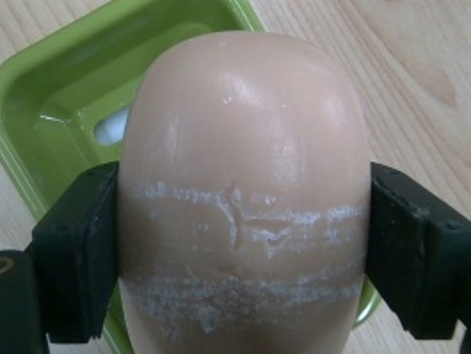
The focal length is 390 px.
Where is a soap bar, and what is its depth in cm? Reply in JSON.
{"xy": [244, 182], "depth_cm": 7.1}
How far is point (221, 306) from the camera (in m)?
0.073
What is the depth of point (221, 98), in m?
0.072
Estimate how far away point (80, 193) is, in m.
0.079
